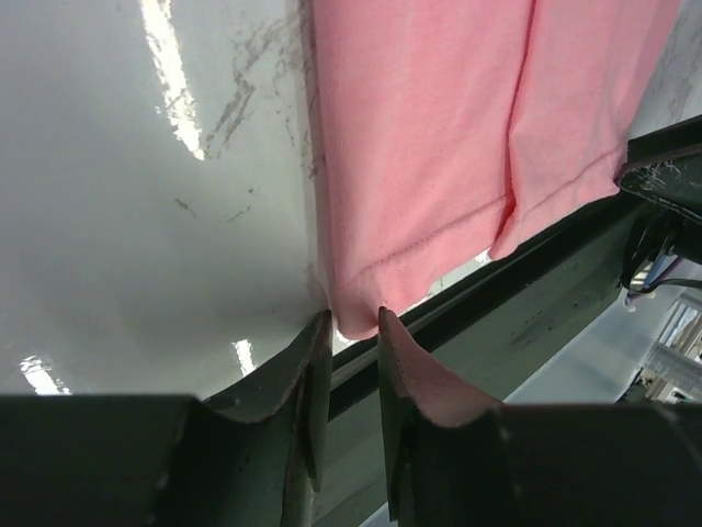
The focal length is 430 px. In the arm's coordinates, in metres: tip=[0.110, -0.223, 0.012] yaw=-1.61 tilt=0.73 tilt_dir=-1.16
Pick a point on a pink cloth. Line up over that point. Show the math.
Pink cloth: pixel (476, 115)
Spot straight below the gripper: (352, 318)
Offset right in the image ≈ 0.054 m
Offset up in the image ≈ 0.060 m
Image right, in the arm's axes = (cos(yaw), sin(yaw)) = (cos(-1.61), sin(-1.61)) = (-0.039, -0.999)
Image up, in the arm's axes = (-sin(yaw), cos(yaw)) = (0.999, -0.039)
Move = offset right × image right + offset up × image up = 0.054 × (-0.039, -0.999) + 0.060 × (0.999, -0.039) = (0.058, -0.056) m
Target = tip + move = (0.110, -0.223) + (0.058, -0.056) = (0.168, -0.279) m
Distance to move = √(0.058² + (-0.056)²) = 0.081 m
Lined up before the move (within 0.02 m)? 0.081 ≥ 0.02, so no
